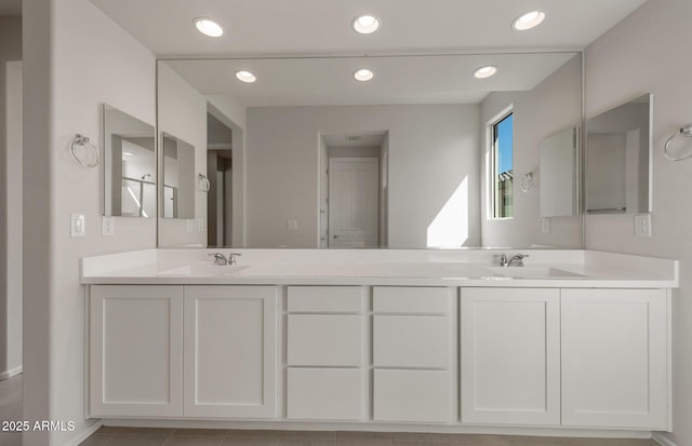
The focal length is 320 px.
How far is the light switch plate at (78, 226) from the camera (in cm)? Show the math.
Opposite edges: (78, 213), (78, 237)
Actual size ≈ 11.4 cm
Size in pixels = 237 - 213 = 24 px
Depth = focal length × actual size / size in pixels = 320 × 11.4 / 24 = 152.0 cm
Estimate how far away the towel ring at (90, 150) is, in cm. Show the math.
Opposite edges: (85, 136), (85, 167)
Actual size ≈ 15.1 cm
Size in pixels = 167 - 136 = 31 px
Depth = focal length × actual size / size in pixels = 320 × 15.1 / 31 = 155.9 cm
